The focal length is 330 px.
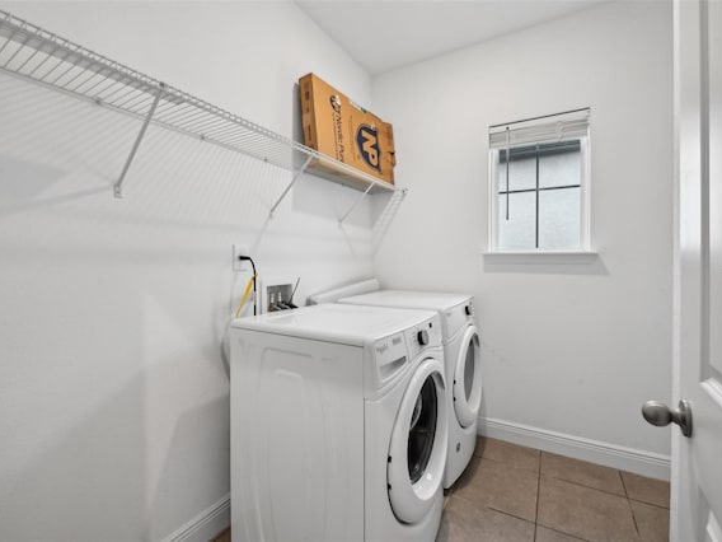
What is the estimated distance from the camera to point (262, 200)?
1.69 m

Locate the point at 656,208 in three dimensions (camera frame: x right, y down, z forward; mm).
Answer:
(1588, -338, 1783)

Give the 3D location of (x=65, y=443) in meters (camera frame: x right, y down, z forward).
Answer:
(-0.90, 0.53, 1.02)

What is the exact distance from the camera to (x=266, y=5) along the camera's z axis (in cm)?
171

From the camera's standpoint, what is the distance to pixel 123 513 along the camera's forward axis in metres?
1.15

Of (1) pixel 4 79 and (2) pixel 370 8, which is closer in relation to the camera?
(1) pixel 4 79

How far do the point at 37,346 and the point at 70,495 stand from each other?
1.57ft

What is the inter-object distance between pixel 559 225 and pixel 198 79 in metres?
2.13

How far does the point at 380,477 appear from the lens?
1.03 meters

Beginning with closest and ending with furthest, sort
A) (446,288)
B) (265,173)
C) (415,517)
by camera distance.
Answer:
(415,517)
(265,173)
(446,288)

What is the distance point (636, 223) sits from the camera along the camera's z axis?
1832mm

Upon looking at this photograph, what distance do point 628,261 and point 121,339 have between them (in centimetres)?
244

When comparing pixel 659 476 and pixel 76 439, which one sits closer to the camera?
pixel 76 439

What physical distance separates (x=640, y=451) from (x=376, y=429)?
5.85 ft

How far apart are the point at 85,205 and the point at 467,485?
6.79 ft

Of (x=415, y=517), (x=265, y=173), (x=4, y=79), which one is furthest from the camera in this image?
(x=265, y=173)

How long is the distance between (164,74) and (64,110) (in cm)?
40

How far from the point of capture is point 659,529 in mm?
1443

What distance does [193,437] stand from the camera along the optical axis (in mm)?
1376

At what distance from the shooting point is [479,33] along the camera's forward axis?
2.16 meters

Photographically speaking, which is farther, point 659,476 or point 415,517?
point 659,476

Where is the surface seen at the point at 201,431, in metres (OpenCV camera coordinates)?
(-0.67, 0.68, 1.40)

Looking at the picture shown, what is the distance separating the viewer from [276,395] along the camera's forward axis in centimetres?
119
